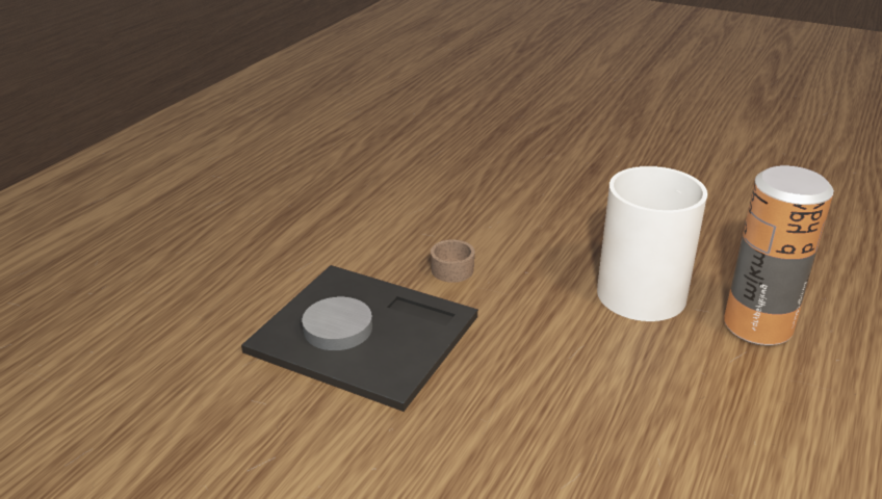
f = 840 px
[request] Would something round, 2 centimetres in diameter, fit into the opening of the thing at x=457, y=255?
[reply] Yes
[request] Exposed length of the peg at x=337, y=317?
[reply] About 1 centimetre
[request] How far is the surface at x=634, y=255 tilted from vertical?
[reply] About 0 degrees
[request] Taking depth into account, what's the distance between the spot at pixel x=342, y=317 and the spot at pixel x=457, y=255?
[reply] About 14 centimetres
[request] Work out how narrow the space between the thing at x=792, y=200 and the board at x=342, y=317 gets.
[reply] About 20 centimetres
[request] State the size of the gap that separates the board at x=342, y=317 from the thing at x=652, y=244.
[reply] About 11 centimetres
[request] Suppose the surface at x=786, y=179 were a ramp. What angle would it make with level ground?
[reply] About 0 degrees
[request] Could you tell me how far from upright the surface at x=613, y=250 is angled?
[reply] About 0 degrees
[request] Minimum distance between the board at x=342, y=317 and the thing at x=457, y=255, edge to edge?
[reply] About 3 centimetres
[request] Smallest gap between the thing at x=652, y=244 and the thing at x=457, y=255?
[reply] About 11 centimetres
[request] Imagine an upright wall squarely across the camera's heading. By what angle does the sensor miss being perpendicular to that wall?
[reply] About 57 degrees
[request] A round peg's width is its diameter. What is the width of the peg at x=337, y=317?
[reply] About 5 centimetres
